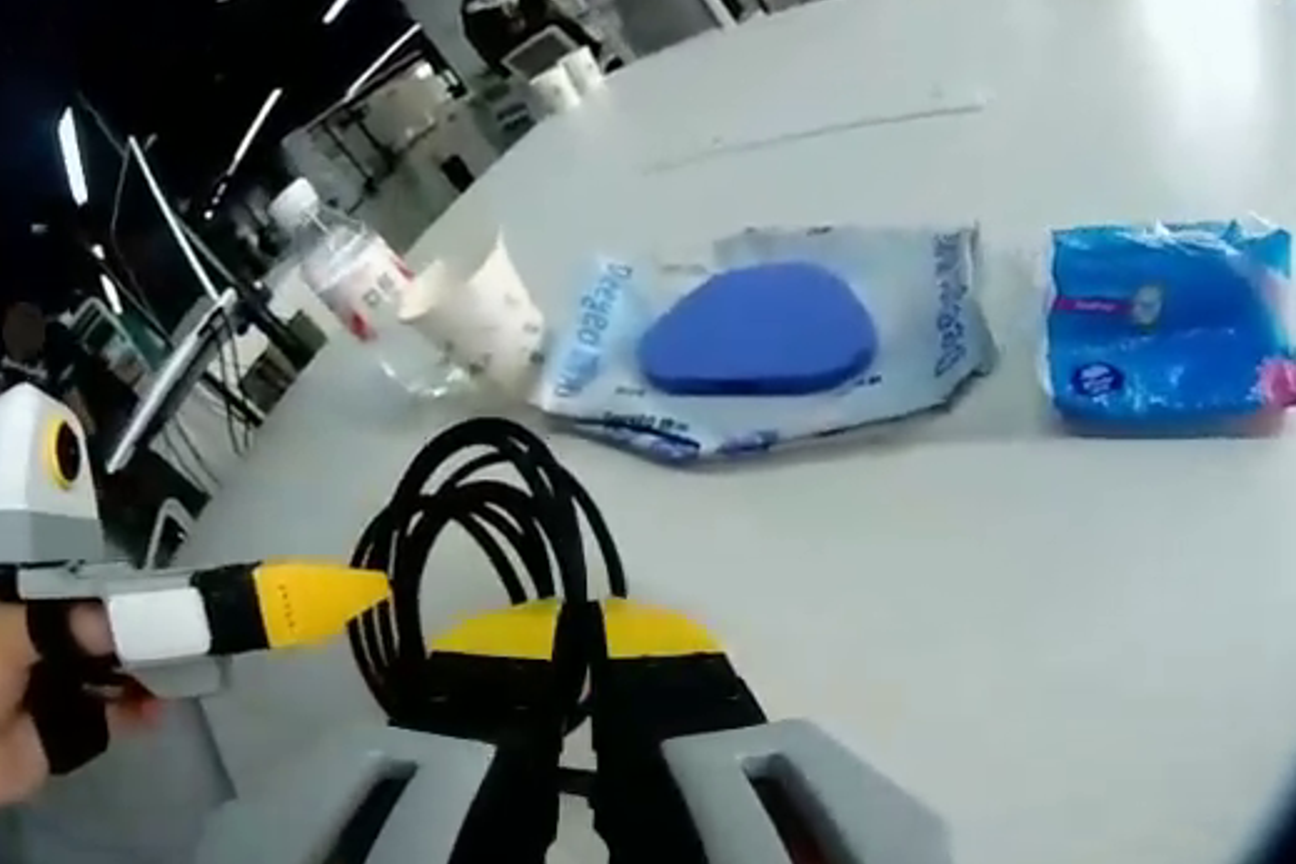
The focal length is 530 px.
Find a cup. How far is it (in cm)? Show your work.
Pixel: (483, 320)
Endpoints: (452, 357), (517, 275)
Apparent size = sqrt((517 - 452)^2 + (357 - 275)^2) = 105 px
Physical size ≈ 5.5 cm
Depth = focal length * physical size / apparent size = 530 * 5.5 / 105 = 27.8 cm
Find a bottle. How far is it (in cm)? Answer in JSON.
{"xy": [355, 273], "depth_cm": 30.6}
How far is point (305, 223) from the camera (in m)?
0.296
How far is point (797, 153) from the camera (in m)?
0.336
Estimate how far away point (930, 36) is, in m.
0.365
